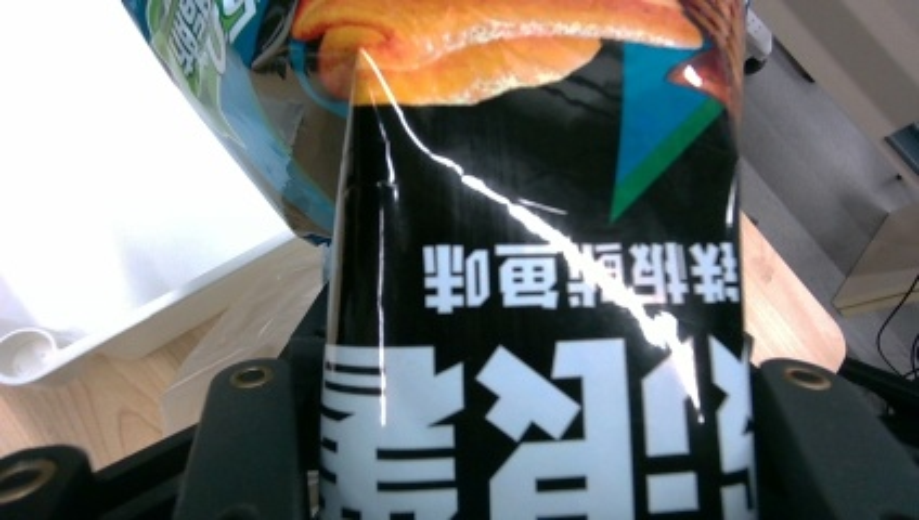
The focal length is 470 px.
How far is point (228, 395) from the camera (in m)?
0.070
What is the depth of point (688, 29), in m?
0.062
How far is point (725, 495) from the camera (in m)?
0.061
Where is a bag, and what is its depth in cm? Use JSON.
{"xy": [529, 261], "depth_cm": 6.0}
